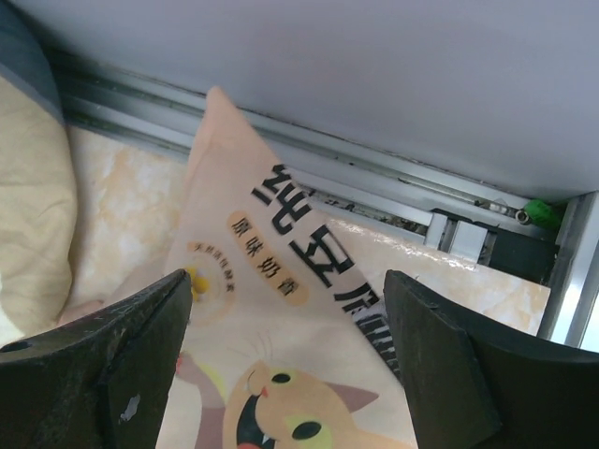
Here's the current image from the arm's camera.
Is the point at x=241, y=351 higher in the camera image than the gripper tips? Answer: no
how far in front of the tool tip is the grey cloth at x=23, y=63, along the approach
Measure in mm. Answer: approximately 175 millimetres
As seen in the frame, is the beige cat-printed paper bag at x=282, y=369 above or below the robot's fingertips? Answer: below
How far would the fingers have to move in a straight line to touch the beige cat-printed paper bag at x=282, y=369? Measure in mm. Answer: approximately 46 millimetres
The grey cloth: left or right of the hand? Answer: left
